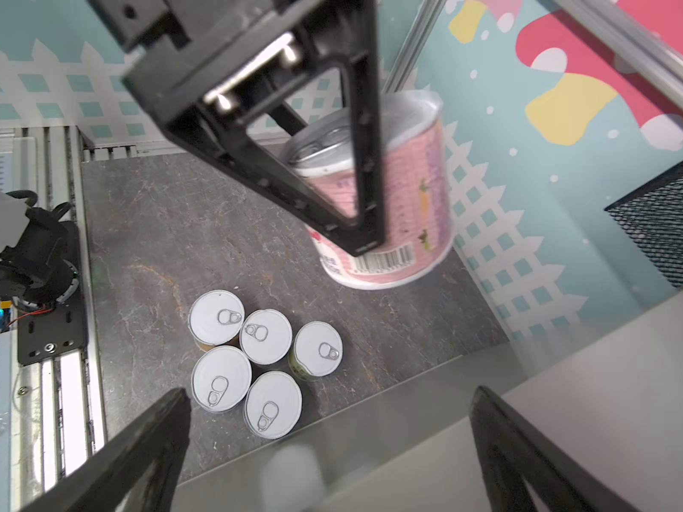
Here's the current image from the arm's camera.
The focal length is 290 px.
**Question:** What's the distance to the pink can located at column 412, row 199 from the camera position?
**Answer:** Around 11.6 cm.

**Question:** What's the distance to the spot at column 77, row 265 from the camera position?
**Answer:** Around 42.0 cm.

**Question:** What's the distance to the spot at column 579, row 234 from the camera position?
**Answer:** Around 52.3 cm.

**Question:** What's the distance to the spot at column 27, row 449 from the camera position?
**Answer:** Around 33.3 cm.

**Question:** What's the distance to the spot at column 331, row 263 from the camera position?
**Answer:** Around 13.6 cm.

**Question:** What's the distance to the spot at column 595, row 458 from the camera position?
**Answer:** Around 16.8 cm.

